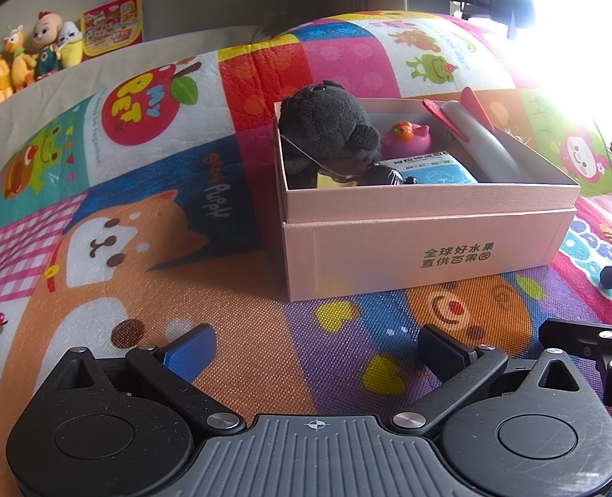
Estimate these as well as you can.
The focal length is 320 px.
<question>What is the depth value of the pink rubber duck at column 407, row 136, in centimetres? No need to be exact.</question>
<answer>I'd estimate 25 centimetres.</answer>
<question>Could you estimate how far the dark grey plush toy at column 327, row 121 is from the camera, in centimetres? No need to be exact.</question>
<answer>Its depth is about 20 centimetres.</answer>
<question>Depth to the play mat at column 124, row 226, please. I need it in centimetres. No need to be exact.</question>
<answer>Around 25 centimetres.</answer>
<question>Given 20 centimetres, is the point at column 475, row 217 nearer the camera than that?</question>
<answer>Yes.</answer>
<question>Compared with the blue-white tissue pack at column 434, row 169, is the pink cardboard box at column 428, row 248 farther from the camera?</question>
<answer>No.</answer>
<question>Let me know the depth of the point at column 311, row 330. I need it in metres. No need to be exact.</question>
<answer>I'd say 0.16 metres.</answer>
